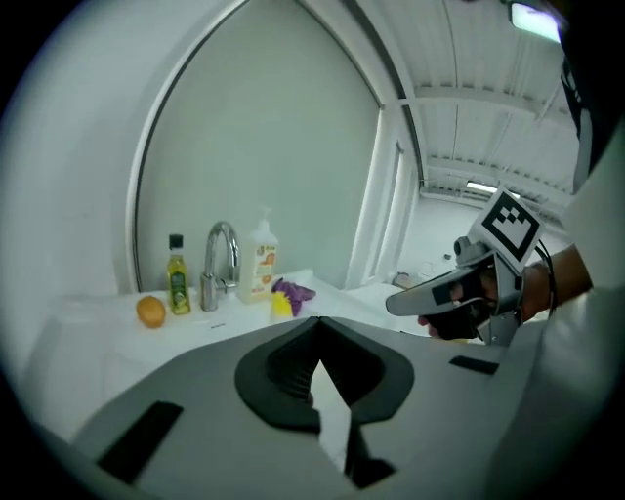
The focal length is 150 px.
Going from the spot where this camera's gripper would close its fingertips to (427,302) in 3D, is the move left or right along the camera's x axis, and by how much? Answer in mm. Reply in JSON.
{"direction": "right", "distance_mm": 100}

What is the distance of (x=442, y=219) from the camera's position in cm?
344.0

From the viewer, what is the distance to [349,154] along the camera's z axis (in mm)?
1059

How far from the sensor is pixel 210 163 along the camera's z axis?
426mm

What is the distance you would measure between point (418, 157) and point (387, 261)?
7.946 feet

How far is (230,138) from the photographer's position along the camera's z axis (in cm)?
44.6

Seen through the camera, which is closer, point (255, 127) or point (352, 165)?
point (255, 127)

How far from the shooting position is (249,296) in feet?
1.386

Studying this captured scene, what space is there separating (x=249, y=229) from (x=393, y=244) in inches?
92.80

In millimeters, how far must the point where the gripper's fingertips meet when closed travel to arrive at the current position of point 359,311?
531

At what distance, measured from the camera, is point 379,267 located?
2424mm

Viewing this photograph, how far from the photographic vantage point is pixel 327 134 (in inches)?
32.32

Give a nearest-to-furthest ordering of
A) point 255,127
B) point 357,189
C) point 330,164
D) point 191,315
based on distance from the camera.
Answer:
point 191,315 → point 255,127 → point 330,164 → point 357,189

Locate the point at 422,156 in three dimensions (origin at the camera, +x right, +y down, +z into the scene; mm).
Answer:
(2112, -1777, 2250)

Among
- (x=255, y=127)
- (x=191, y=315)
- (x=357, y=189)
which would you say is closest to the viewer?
(x=191, y=315)

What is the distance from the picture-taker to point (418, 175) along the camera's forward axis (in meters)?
3.083

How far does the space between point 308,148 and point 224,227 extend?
2.329ft

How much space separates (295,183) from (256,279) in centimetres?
55.2

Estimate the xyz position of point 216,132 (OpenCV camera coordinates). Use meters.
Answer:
(-0.358, -0.420, 0.398)

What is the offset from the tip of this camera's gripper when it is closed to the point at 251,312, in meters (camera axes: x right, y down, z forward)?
(-0.205, 0.153, 0.310)

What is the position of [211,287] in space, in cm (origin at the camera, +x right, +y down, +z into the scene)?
(-27.6, 10.8, 34.1)

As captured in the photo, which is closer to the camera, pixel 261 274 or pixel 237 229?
pixel 261 274

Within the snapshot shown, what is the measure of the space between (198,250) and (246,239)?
251mm

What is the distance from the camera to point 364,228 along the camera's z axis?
4.821 feet

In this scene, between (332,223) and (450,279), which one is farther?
(332,223)

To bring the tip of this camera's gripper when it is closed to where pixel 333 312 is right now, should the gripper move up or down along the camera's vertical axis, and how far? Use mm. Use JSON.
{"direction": "down", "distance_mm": 194}

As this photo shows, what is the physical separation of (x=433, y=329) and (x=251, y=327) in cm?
47.4
